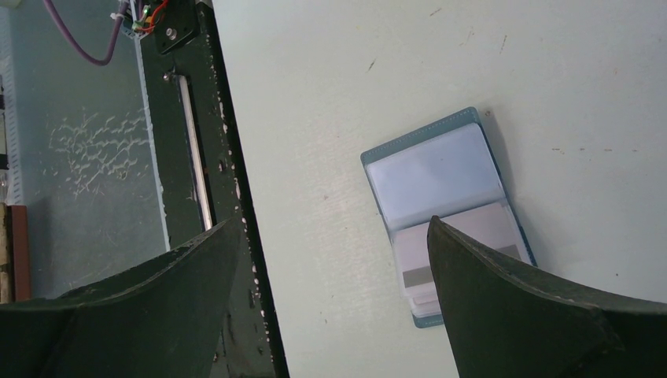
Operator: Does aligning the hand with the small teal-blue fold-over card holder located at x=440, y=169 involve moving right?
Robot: Yes
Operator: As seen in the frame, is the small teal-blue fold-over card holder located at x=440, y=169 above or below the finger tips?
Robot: In the frame, the small teal-blue fold-over card holder located at x=440, y=169 is above the finger tips.
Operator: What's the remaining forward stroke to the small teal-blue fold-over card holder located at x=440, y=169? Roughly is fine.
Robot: The small teal-blue fold-over card holder located at x=440, y=169 is 10 cm ahead.
